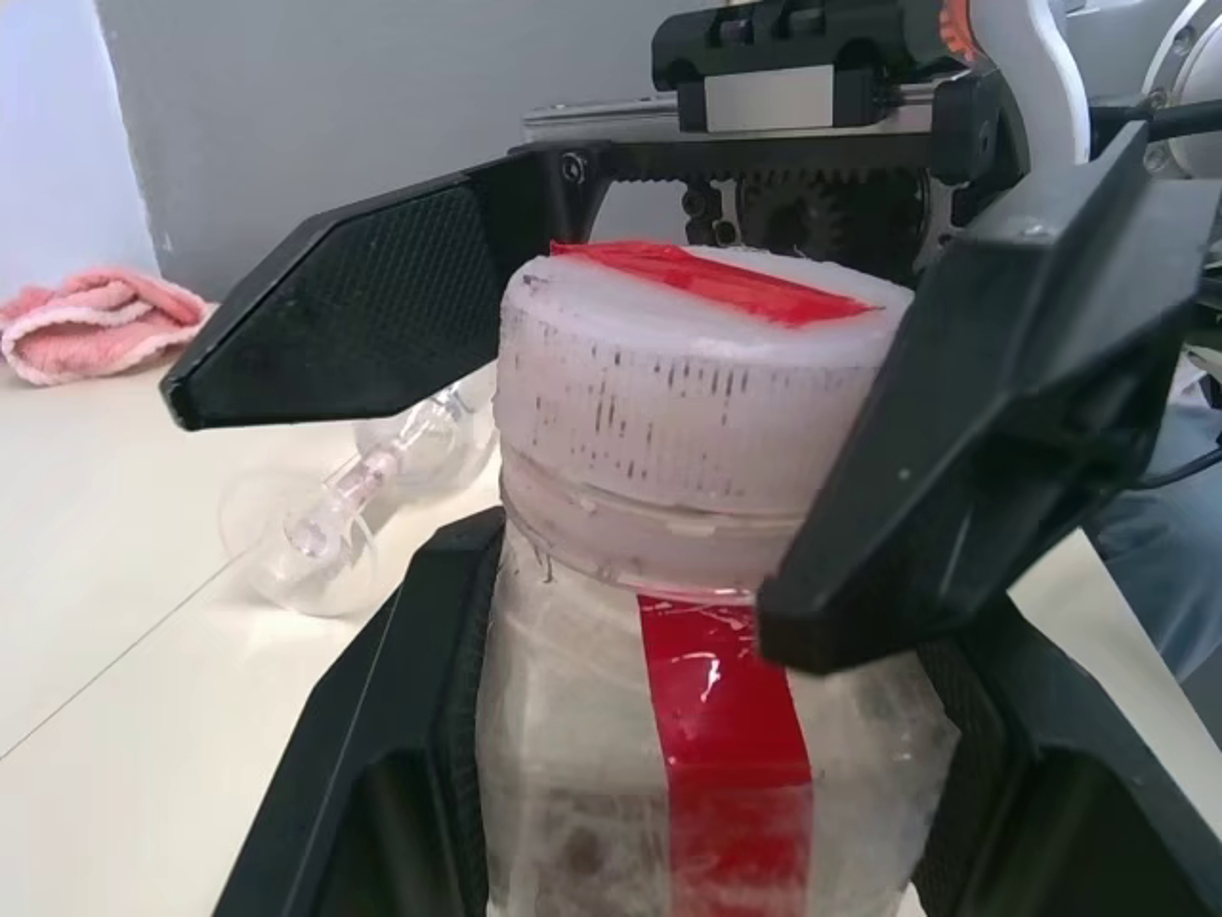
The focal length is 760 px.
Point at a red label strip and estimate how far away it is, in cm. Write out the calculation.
Pixel: (736, 755)
Opposite edges: (665, 762), (805, 747)
Size in pixels = sqrt((805 - 665)^2 + (762 - 747)^2) = 141 px
Actual size: about 1.1 cm
Depth = focal length * actual size / size in pixels = 760 * 1.1 / 141 = 5.9 cm
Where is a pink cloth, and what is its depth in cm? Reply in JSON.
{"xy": [111, 319], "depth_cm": 52.8}
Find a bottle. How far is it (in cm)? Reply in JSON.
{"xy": [673, 774], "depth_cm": 5.8}
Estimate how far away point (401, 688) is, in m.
0.06
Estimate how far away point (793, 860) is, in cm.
6.1
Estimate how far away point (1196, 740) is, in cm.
26.2
